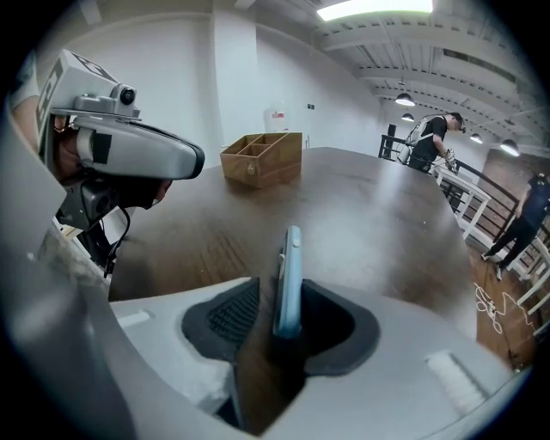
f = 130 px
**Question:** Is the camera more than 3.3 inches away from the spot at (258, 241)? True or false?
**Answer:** True

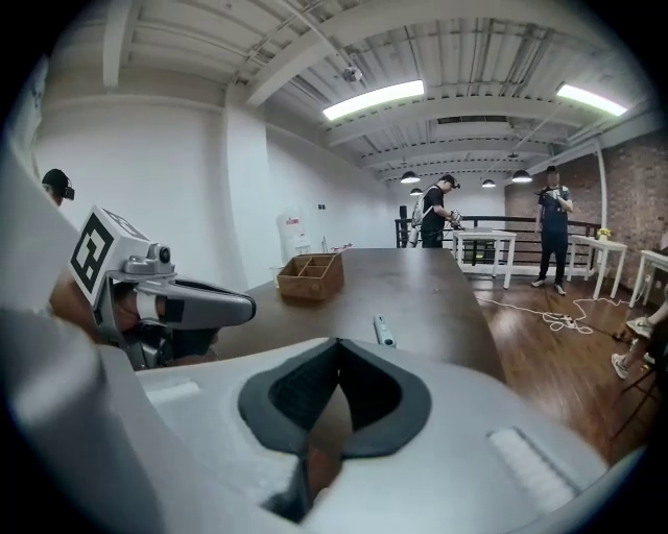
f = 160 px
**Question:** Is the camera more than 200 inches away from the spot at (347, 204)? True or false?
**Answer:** False

